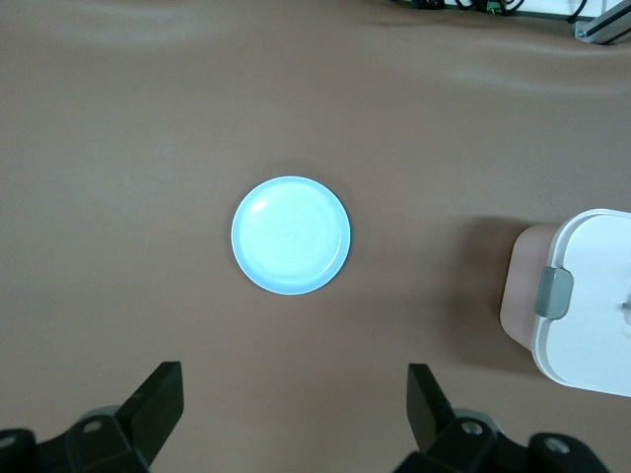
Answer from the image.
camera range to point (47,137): 23.1 in
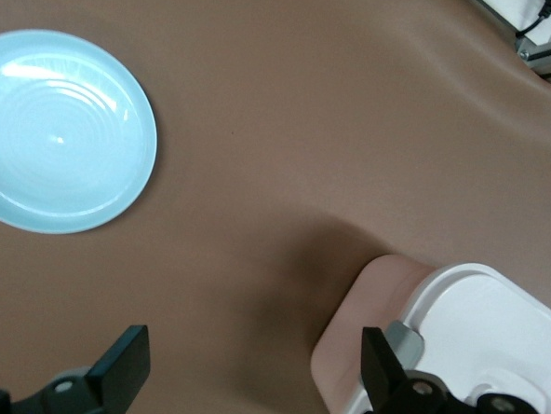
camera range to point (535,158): 20.2 in
